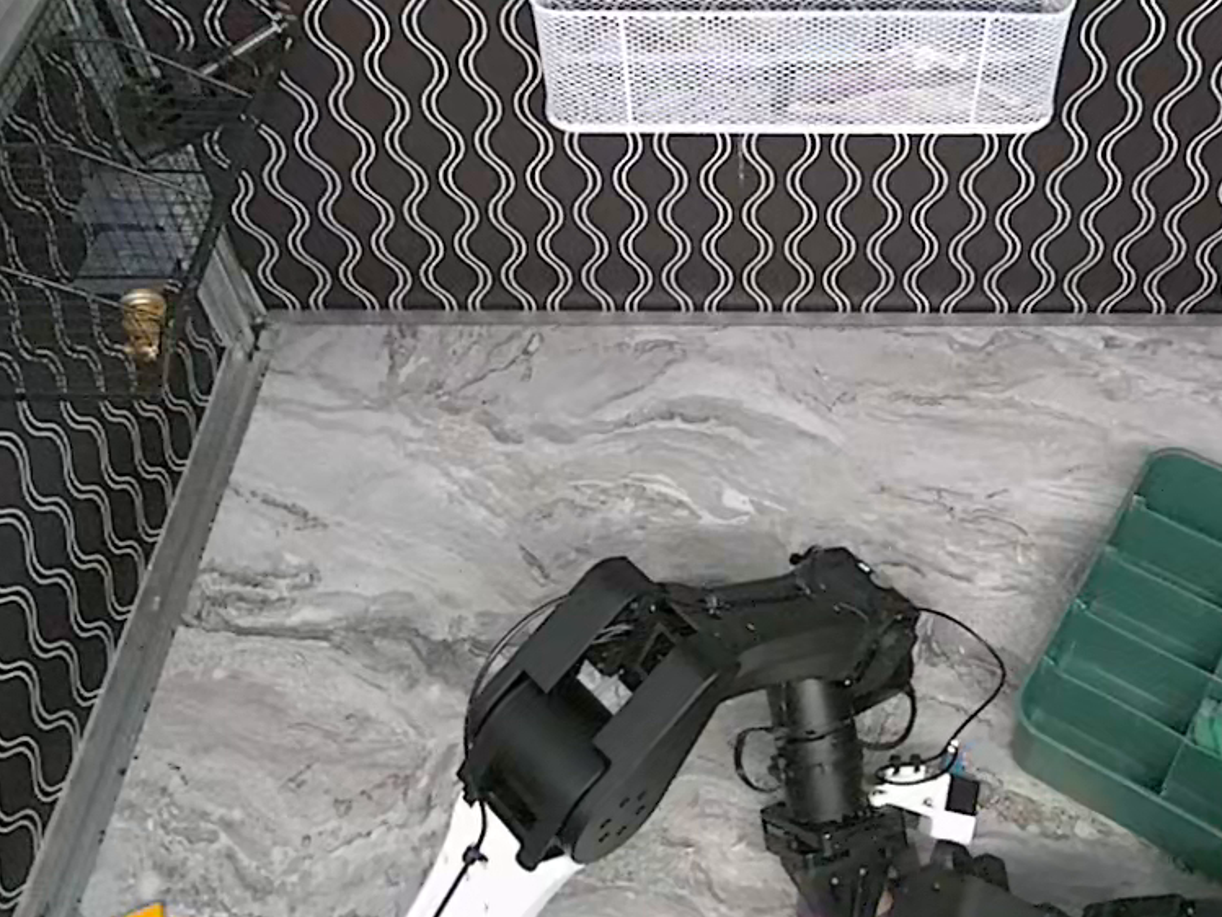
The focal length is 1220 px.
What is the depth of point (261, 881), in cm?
88.2
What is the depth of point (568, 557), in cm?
105.6
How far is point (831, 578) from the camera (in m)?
0.771
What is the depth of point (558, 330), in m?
1.230
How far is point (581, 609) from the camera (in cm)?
62.0
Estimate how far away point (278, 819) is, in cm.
91.2
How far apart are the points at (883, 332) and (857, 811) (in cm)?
54.9
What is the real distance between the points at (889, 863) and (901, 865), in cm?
0.8
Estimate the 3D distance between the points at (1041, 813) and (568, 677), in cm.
46.5
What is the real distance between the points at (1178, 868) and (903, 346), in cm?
54.8
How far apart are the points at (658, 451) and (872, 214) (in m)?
0.308
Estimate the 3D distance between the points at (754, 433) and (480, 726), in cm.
57.4
